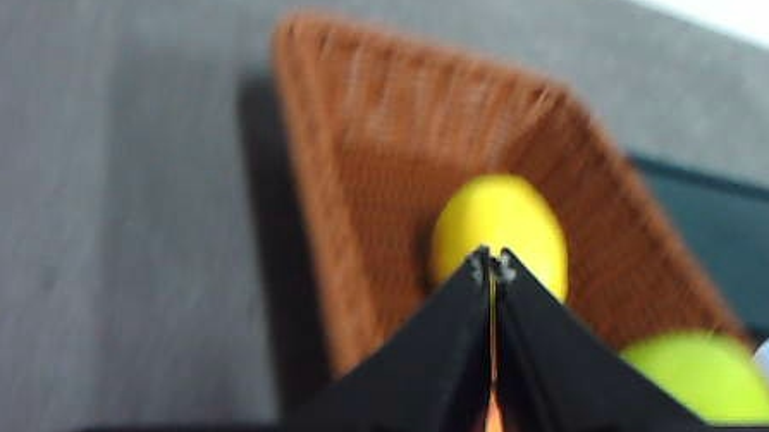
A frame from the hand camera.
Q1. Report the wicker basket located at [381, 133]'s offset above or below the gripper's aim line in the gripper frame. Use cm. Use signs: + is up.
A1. -8.6

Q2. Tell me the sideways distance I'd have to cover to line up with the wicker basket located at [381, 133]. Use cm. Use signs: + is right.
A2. -6.1

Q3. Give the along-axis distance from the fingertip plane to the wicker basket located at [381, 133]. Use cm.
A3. 28.0

